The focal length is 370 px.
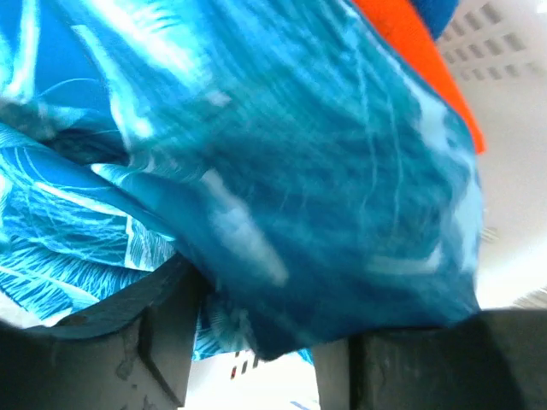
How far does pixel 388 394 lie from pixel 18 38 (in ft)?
0.473

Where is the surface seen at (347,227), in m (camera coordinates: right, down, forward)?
(0.017, 0.005, 0.087)

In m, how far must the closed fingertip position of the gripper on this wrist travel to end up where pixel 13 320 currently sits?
0.440

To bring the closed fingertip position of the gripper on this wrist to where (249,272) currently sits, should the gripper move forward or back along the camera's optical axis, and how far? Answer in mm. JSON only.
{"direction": "back", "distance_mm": 53}

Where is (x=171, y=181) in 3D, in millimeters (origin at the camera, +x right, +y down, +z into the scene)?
(-30, -7, 108)

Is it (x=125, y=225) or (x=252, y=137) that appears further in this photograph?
(x=125, y=225)

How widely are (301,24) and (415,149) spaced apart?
39mm

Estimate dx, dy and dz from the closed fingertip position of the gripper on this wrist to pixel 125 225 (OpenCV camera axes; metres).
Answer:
(-0.047, -0.012, -0.011)

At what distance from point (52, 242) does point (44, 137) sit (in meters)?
0.045

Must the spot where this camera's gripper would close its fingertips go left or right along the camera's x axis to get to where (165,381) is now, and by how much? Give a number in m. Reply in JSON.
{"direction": "left", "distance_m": 0.017}

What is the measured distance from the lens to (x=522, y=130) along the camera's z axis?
4.50 inches

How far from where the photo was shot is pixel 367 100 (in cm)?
8.5

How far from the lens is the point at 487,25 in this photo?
0.332ft

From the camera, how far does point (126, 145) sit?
117 millimetres

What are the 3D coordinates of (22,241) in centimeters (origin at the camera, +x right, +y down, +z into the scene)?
(-11.3, 1.6, 16.0)

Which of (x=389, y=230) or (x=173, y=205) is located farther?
(x=173, y=205)

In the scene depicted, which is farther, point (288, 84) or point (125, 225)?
point (125, 225)

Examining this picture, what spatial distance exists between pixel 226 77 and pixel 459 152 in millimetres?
58

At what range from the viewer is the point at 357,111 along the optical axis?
0.282ft

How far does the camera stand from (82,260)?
0.155 metres

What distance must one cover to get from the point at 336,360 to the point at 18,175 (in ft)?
0.421

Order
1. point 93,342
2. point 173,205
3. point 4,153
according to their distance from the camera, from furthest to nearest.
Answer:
point 4,153 > point 173,205 > point 93,342

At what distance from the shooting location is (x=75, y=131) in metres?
0.130

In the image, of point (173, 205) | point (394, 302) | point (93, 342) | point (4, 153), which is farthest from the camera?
point (4, 153)

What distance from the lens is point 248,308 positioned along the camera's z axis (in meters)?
0.098

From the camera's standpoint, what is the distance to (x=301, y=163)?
9.1 centimetres

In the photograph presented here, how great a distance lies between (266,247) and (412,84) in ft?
0.168
